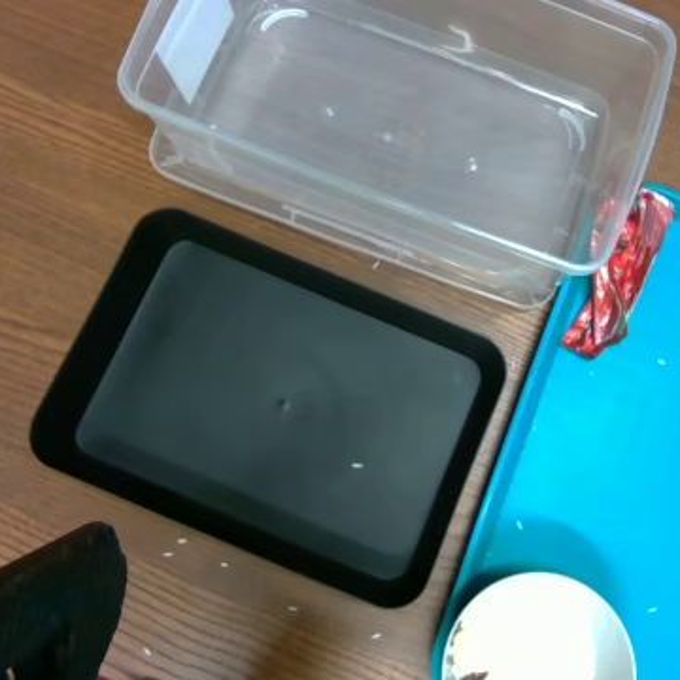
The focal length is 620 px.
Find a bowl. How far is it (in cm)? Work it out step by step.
Location: (537, 629)
Endpoints: (454, 626), (622, 626)
Apparent size = 622 - 454 = 168 px
Physical size ≈ 10.9 cm
Distance from the camera = focal length · physical size / apparent size = 620 · 10.9 / 168 = 40.2 cm
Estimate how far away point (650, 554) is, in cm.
43.1
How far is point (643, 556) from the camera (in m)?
0.430
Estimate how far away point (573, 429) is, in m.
0.443
